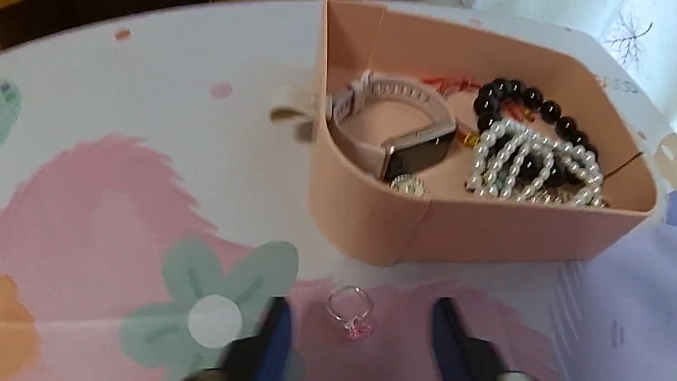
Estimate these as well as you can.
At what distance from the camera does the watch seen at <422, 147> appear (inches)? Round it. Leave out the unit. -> 7
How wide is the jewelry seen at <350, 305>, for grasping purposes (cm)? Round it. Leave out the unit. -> 2
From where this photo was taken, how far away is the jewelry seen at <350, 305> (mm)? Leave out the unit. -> 148
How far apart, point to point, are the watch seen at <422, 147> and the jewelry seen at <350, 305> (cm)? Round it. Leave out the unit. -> 8
